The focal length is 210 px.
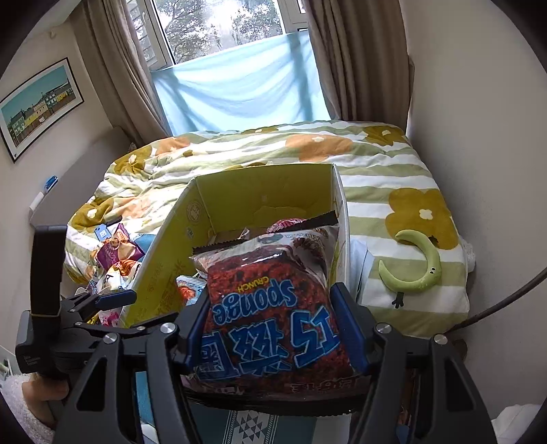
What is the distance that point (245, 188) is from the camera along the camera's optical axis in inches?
13.79

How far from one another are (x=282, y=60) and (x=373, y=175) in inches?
38.38

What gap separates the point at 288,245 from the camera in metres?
0.10

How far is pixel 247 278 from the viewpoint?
0.10 metres

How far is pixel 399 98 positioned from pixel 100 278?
154.8 cm

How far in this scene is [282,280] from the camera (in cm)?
9.2

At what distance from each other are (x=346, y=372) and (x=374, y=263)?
1.532 feet

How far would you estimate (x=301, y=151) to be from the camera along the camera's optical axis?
834 millimetres

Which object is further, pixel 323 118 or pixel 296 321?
pixel 323 118

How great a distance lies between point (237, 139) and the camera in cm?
106.3

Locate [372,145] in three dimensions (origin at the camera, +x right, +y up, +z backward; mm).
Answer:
(418, 376, -772)

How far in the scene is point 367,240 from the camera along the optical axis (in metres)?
0.53

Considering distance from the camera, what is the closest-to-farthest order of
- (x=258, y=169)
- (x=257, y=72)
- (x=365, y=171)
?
(x=258, y=169)
(x=365, y=171)
(x=257, y=72)

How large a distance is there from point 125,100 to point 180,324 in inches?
67.98

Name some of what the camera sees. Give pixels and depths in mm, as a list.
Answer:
- green crescent toy [432, 279]: 391 mm
- flowered quilt [308, 150]: 828 mm

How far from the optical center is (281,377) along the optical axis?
7.7 cm

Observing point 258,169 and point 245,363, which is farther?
point 258,169

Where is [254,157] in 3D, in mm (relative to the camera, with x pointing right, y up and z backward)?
(-89, 339, -888)
